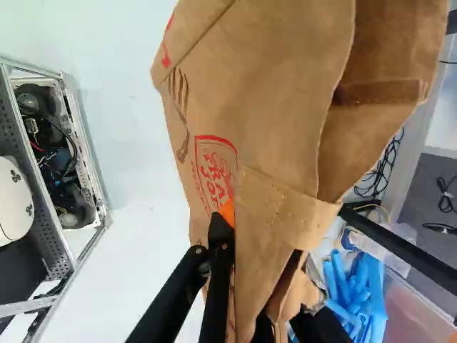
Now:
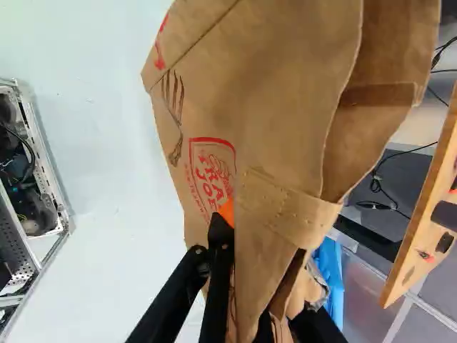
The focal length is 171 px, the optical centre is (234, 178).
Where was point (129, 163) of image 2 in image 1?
[165, 161]
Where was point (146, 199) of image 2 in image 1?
[179, 198]
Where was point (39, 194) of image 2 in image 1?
[80, 188]
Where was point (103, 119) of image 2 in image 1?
[144, 115]
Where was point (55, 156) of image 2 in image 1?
[97, 150]
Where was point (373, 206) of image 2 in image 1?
[443, 230]
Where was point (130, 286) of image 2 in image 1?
[158, 283]
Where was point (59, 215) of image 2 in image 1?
[97, 210]
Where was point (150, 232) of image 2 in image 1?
[180, 232]
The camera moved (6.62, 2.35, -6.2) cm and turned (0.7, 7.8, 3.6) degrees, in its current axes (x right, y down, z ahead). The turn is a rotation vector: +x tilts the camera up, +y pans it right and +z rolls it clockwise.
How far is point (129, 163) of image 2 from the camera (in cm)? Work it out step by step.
Match in image 1: (165, 161)
Lens distortion: small
With the camera's turn undone = (165, 161) rotated by (-0.7, -7.8, -3.6) degrees = (135, 167)
Shift in x = 135 - 129 = 6 px, too small to triangulate
Depth by eye: about 74.9 cm
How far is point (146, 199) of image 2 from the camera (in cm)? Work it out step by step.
Match in image 1: (179, 198)
Lens distortion: small
With the camera's turn undone = (179, 198) rotated by (-0.7, -7.8, -3.6) degrees = (153, 206)
Shift in x = 153 - 146 = 7 px, too small to triangulate
Depth by eye: about 82.1 cm
